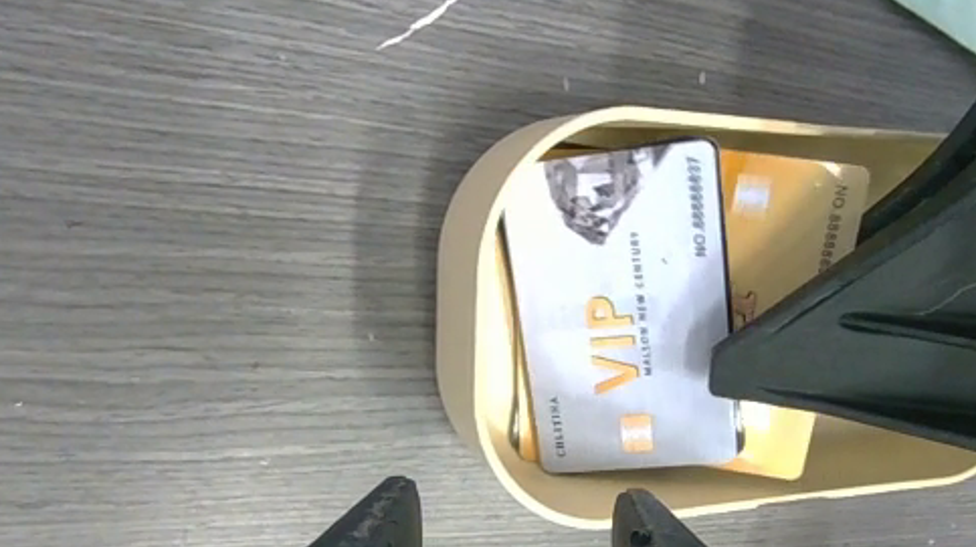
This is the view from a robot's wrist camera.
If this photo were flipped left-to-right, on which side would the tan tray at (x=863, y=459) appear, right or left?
left
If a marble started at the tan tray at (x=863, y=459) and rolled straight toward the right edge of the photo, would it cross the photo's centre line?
no
